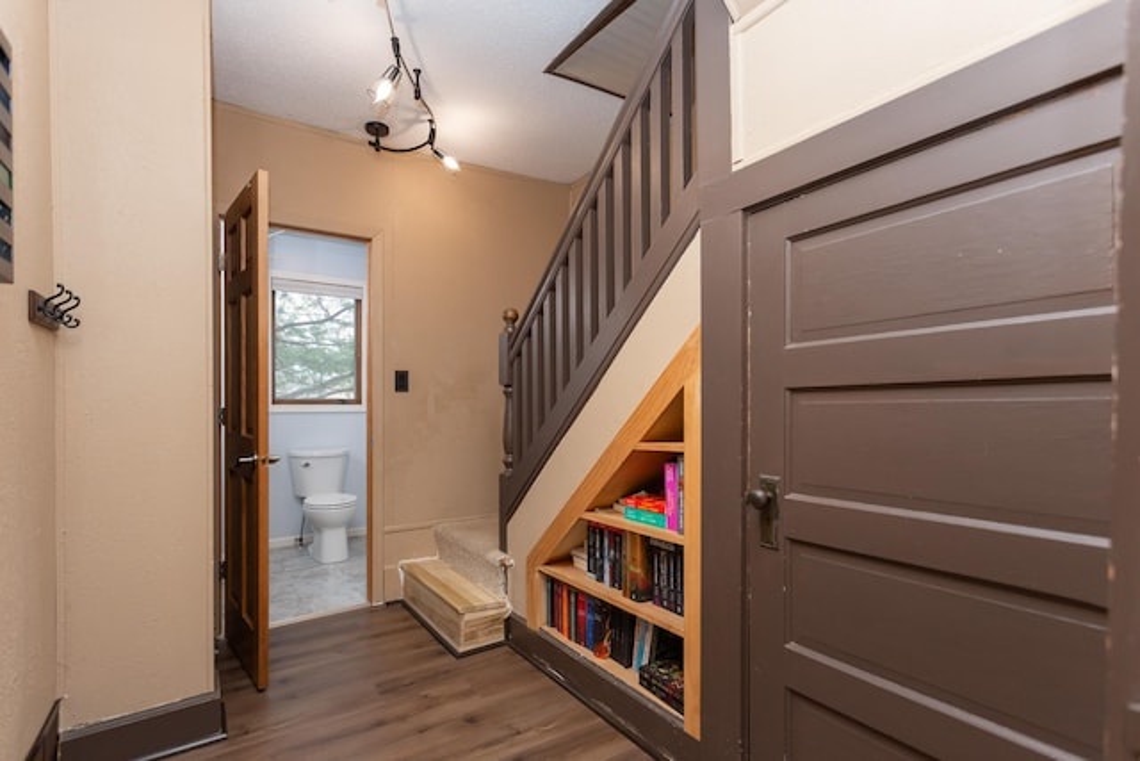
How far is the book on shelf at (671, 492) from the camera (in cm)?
191.4
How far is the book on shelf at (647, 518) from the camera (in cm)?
202.2
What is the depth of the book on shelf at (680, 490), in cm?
188.5
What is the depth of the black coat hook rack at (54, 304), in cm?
161.5
